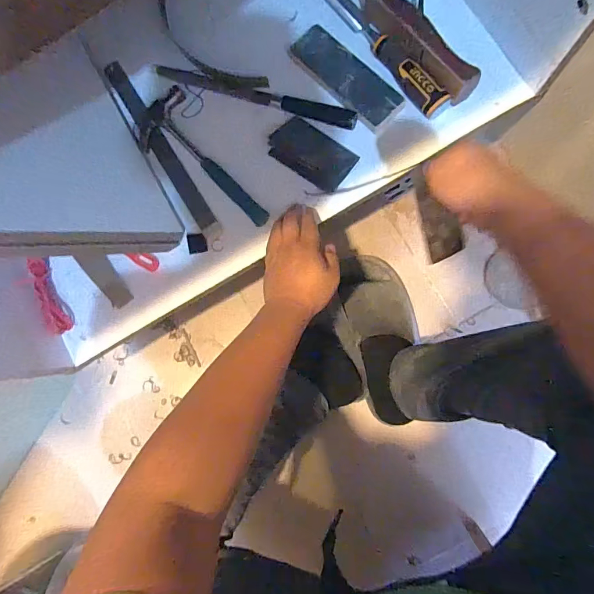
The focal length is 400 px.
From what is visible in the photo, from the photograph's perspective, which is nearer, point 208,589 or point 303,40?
point 208,589

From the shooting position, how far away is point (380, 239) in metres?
0.71

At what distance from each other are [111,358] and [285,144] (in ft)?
1.67

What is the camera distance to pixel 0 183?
17.85 inches

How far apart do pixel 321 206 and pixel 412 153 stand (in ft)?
0.48

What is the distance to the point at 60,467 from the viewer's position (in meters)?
0.77

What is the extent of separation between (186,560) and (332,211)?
44.1cm

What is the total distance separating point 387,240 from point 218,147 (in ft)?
1.07

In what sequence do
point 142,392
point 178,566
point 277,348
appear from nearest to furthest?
1. point 178,566
2. point 277,348
3. point 142,392

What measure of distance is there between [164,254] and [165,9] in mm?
388

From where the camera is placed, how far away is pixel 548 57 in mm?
494

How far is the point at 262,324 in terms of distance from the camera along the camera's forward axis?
0.44 metres

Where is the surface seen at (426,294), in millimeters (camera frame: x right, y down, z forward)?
(225, -5, 690)

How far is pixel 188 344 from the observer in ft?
2.43

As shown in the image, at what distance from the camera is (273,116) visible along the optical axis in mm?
579

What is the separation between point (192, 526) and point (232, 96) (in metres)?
0.56

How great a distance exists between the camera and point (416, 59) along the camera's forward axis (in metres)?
0.54

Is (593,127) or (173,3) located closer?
(593,127)

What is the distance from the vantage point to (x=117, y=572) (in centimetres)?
24.4

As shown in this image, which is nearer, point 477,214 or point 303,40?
point 477,214

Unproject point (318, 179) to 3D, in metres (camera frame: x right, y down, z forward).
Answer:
(0.031, -0.168, 0.565)

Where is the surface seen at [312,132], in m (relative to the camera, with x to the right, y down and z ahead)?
(0.022, -0.231, 0.559)

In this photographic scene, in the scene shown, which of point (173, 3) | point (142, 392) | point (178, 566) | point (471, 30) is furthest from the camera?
point (142, 392)
